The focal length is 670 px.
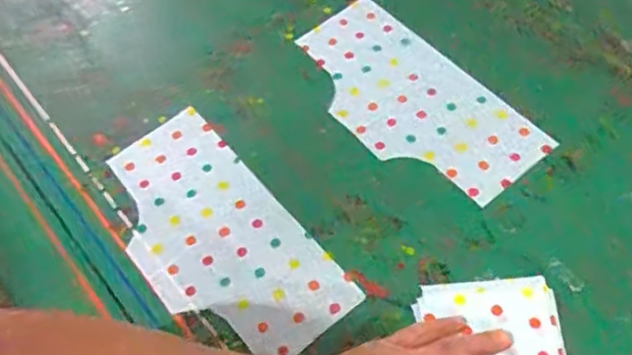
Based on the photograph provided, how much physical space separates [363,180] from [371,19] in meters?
0.216

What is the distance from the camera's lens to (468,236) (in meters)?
0.604

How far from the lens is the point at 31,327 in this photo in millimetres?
412

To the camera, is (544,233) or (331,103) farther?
(331,103)

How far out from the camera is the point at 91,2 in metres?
0.862

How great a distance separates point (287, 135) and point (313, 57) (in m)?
0.107

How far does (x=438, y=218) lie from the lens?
0.621 metres

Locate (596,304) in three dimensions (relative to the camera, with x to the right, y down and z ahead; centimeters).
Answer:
(23.6, 10.7, 55.6)

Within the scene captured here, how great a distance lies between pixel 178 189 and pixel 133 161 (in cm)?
6.6

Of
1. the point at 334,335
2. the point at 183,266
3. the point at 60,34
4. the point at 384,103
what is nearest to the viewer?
the point at 334,335

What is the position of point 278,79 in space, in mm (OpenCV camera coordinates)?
(-41, -106, 732)

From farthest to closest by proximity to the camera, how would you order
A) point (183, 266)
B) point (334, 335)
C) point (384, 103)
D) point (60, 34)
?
1. point (60, 34)
2. point (384, 103)
3. point (183, 266)
4. point (334, 335)

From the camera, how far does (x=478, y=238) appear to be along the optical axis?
1.973 feet

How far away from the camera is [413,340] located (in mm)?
524

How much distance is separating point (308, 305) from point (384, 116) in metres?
0.219

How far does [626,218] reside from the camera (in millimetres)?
603

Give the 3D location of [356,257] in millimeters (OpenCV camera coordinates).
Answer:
(37, 73, 608)

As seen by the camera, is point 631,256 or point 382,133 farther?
point 382,133

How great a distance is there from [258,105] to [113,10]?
0.285 meters

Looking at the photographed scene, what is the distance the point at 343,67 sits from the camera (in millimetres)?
737

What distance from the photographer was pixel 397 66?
73.2cm

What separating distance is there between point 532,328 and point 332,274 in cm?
17.6

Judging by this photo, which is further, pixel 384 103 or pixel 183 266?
pixel 384 103
